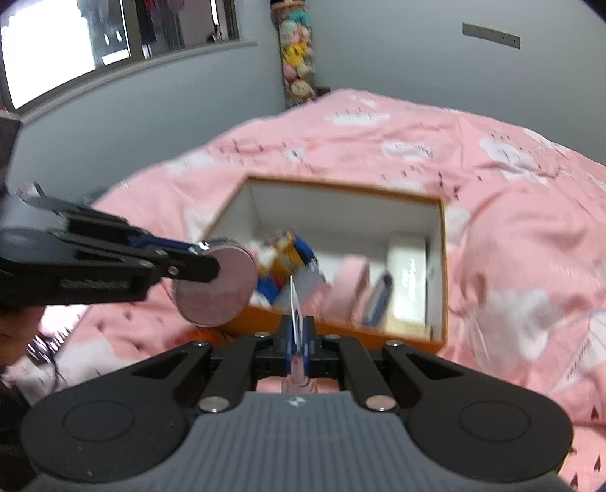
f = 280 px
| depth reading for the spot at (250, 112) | 194.6 centimeters |
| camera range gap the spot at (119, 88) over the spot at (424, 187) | 58.2 centimeters |
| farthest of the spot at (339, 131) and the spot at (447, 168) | the spot at (339, 131) |
